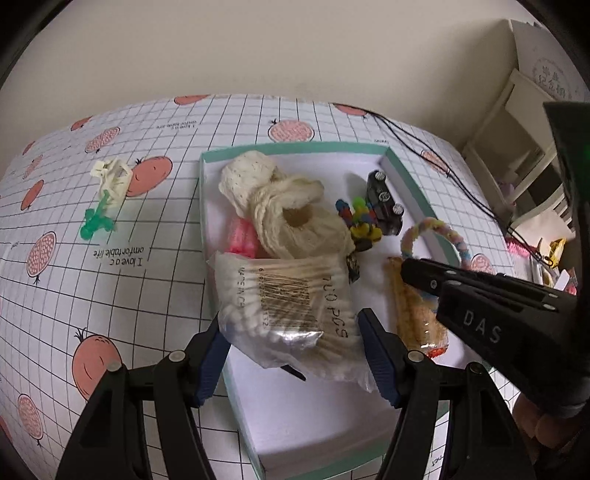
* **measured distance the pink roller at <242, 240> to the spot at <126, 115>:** 14.6 in
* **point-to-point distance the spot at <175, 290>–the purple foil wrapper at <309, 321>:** purple foil wrapper not visible
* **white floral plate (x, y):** no white floral plate in view
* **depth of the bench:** not visible
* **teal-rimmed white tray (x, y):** <295, 147>
